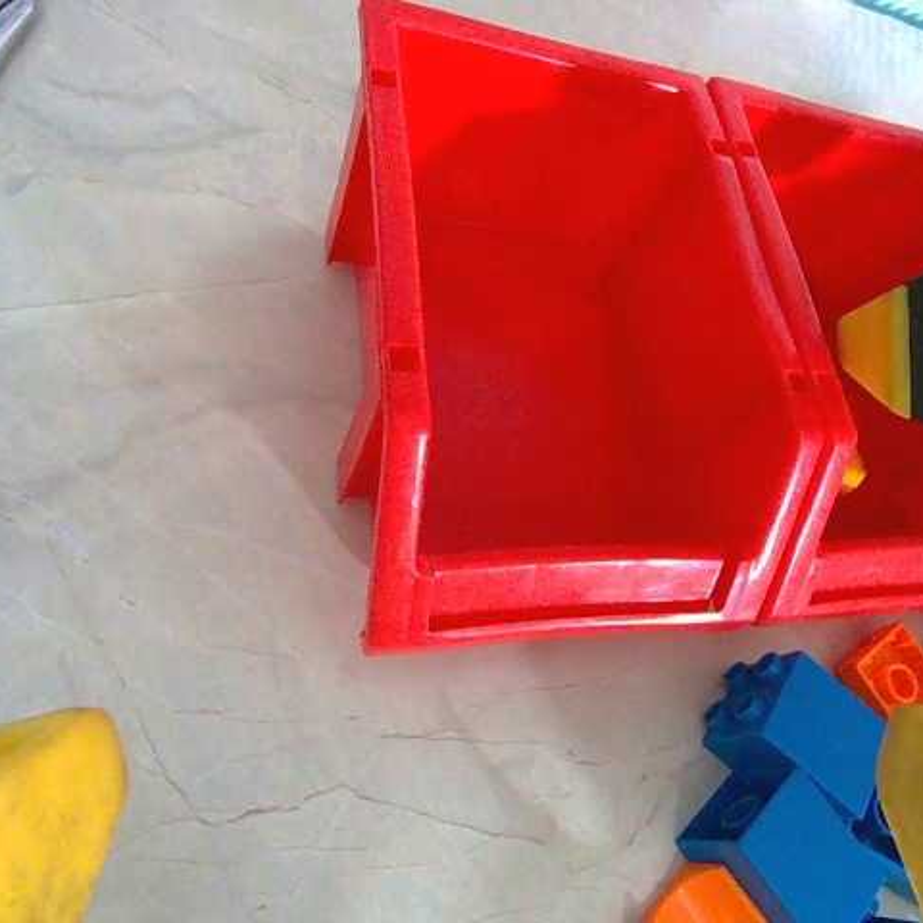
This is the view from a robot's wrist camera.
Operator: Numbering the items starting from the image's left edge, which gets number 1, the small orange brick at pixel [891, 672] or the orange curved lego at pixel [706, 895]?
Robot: The orange curved lego.
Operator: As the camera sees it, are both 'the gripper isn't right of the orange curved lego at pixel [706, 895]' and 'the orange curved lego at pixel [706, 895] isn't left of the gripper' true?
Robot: Yes.
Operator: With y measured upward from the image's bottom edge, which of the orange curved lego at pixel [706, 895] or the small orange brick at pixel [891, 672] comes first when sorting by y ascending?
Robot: The orange curved lego.
